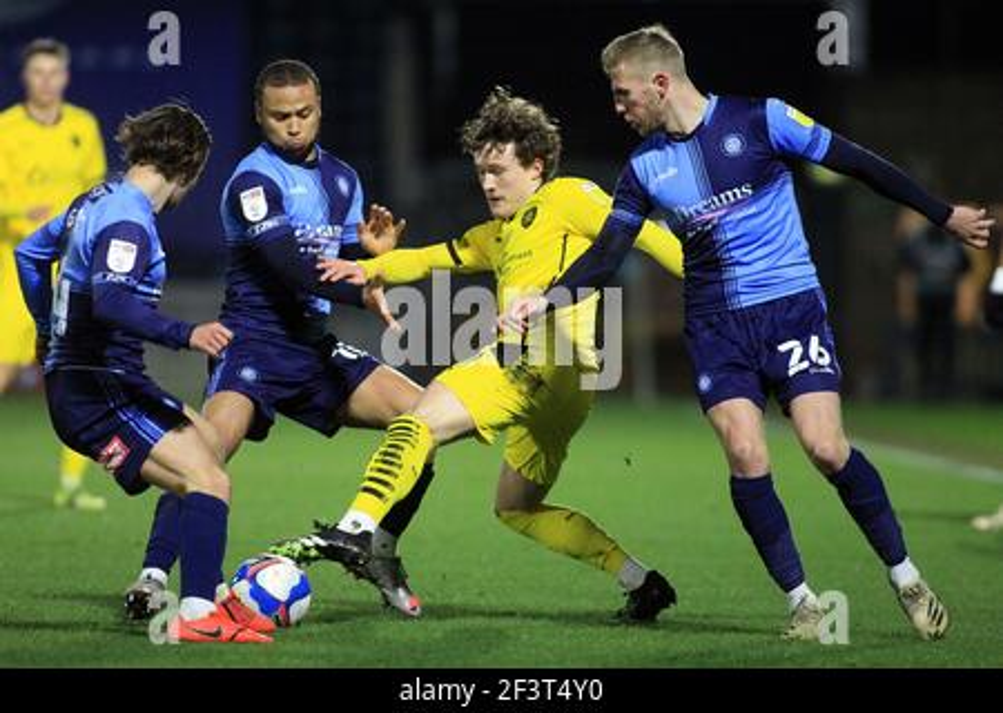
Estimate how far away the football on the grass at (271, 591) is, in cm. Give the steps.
Opposite edges: (238, 565), (309, 609)
True size ≈ 28.4 cm
Size in pixels = √((309 − 238)² + (609 − 565)²) = 84 px
Focal length ≈ 4420 px
Depth = focal length × true size ÷ size in pixels = 4420 × 28.4 ÷ 84 = 1494.4 cm
